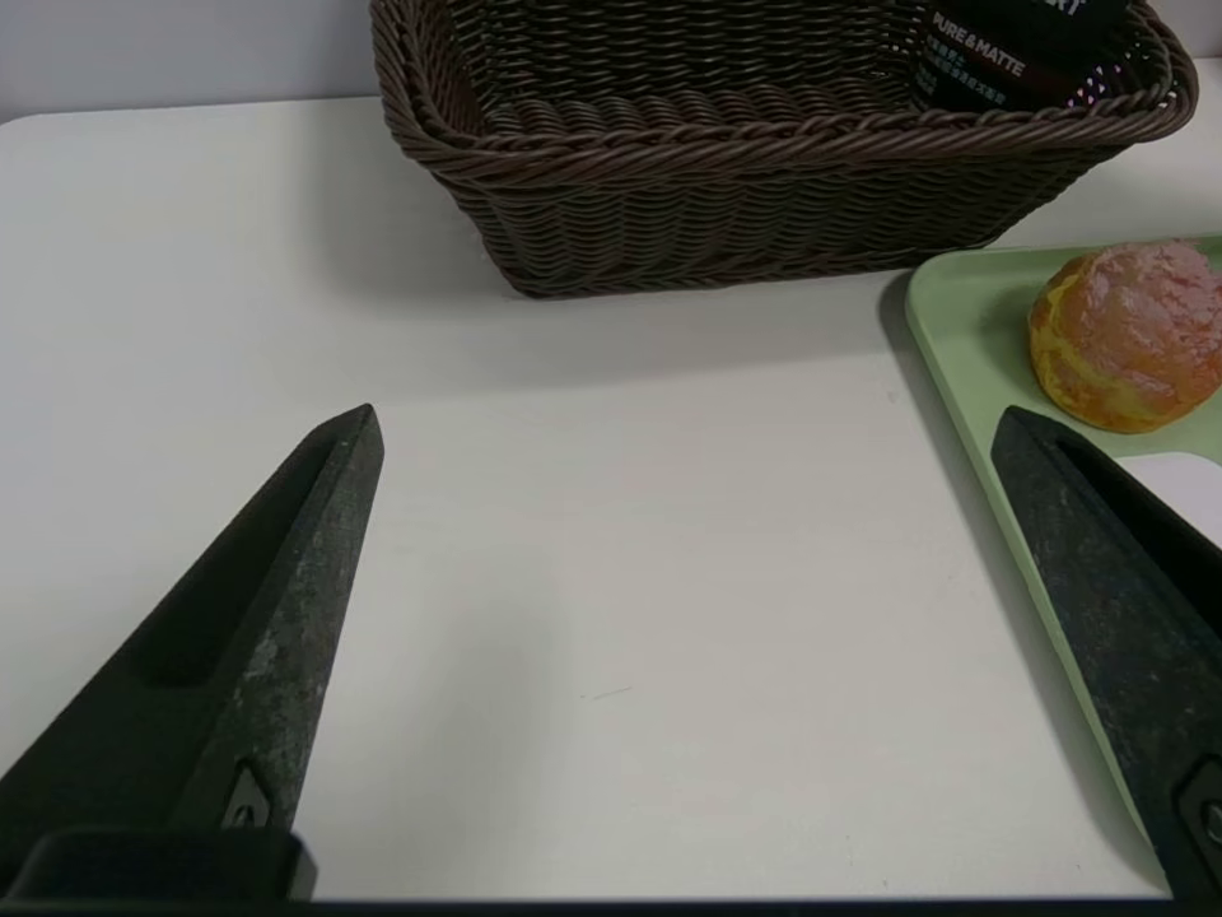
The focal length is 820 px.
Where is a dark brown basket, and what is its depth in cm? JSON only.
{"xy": [668, 142], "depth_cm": 26.0}
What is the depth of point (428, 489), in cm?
30.2
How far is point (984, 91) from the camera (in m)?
0.317
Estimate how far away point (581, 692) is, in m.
0.263
